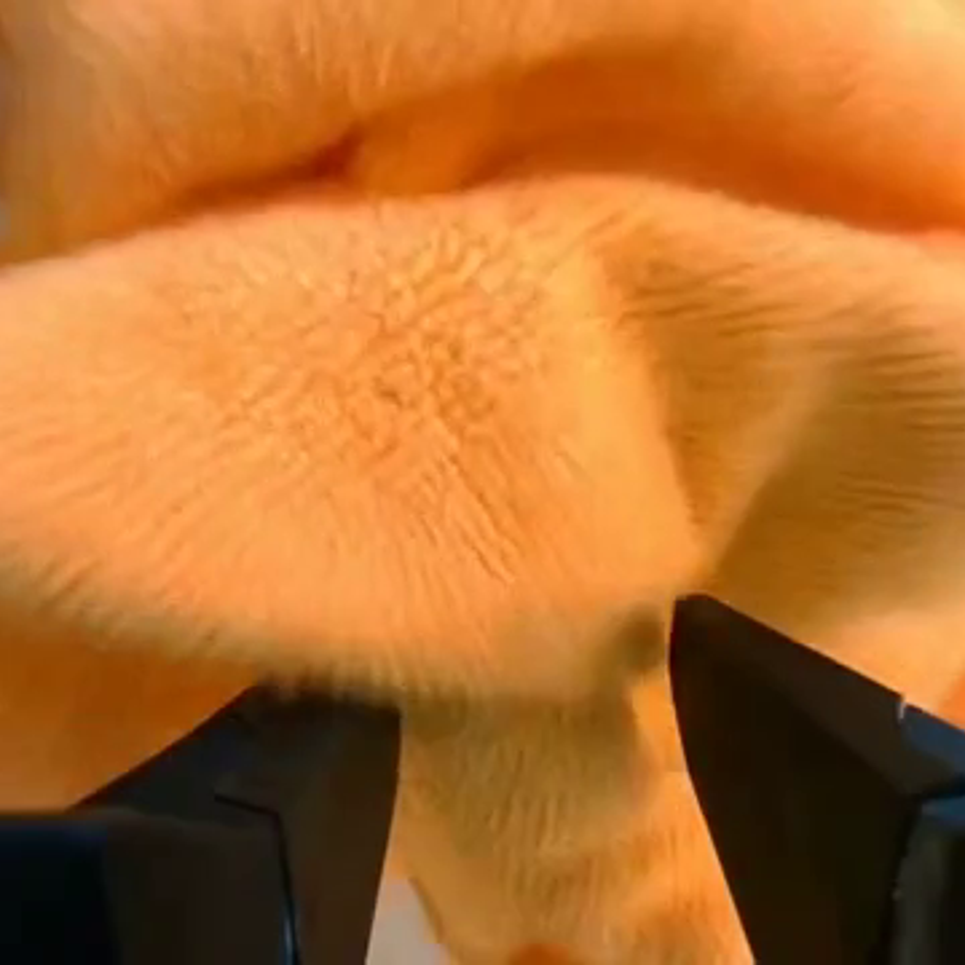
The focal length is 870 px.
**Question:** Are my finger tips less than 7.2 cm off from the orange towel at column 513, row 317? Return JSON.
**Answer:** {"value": true}

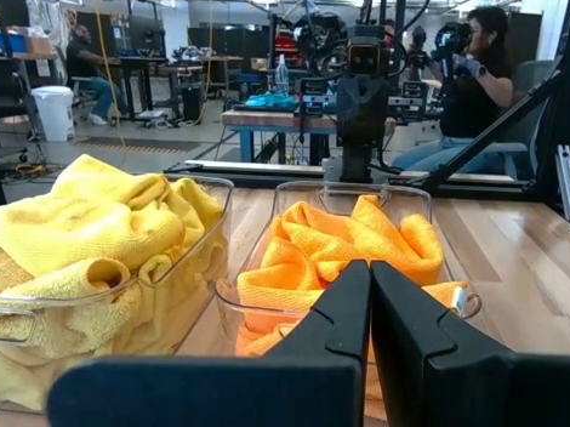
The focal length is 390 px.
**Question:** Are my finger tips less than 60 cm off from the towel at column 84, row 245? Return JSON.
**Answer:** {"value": true}

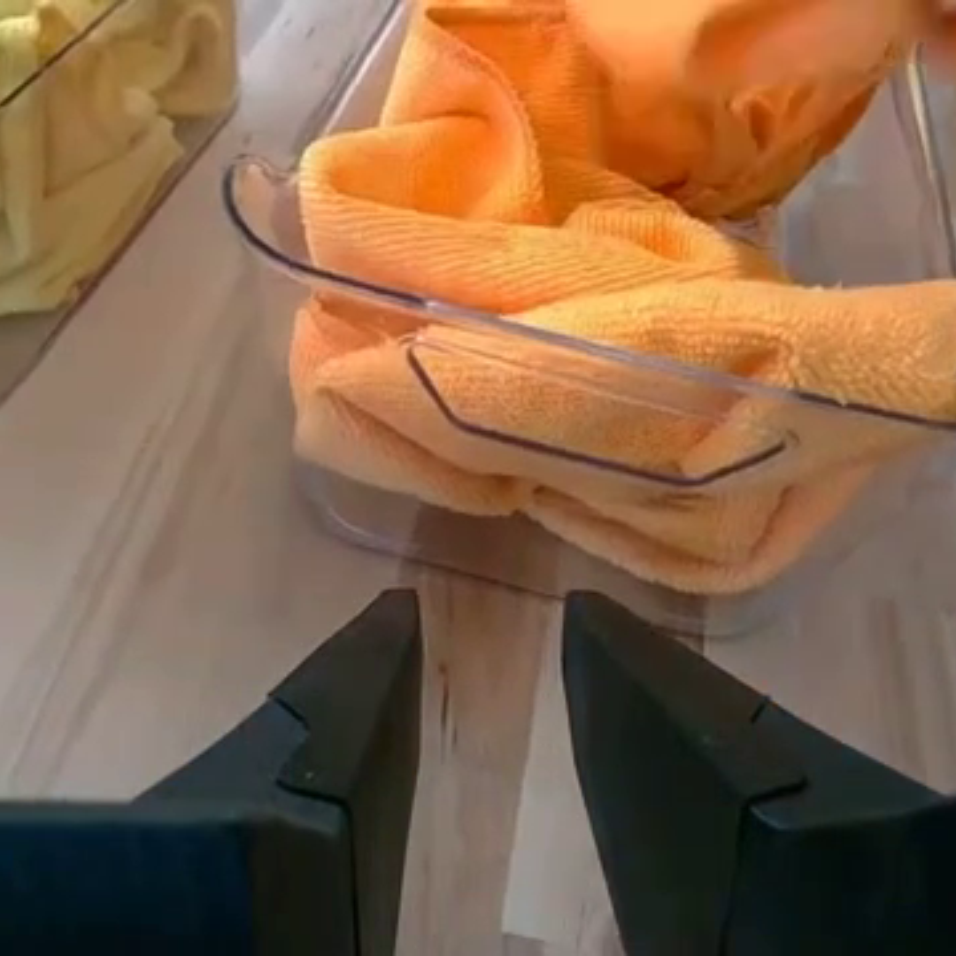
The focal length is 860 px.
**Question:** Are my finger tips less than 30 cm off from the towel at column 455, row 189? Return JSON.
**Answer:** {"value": true}

